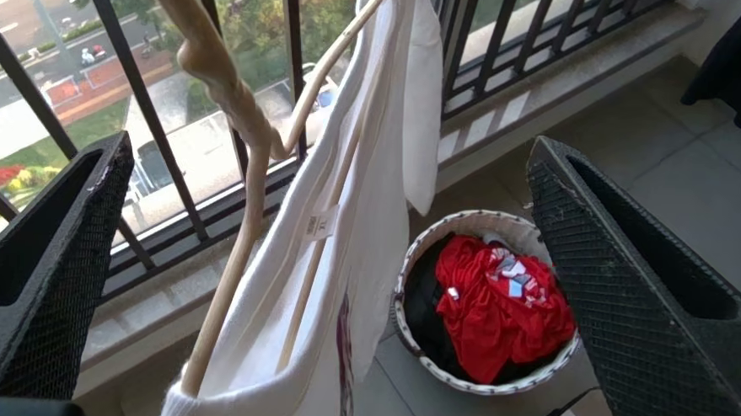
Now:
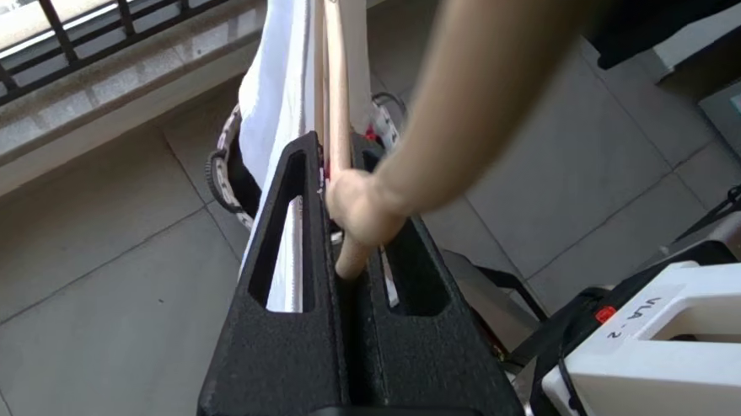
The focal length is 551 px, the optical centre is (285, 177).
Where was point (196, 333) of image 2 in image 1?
out of view
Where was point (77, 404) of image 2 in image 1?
out of view
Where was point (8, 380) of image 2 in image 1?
out of view
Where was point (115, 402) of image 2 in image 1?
out of view
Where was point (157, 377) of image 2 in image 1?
out of view
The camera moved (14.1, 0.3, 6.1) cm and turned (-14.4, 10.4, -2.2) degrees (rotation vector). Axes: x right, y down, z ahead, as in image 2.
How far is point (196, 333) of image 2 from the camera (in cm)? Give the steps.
In image 1: out of view, so can't triangulate
Depth by eye ≈ 113.7 cm
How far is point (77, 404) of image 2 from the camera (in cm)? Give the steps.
In image 1: out of view, so can't triangulate
Depth by eye ≈ 106.5 cm
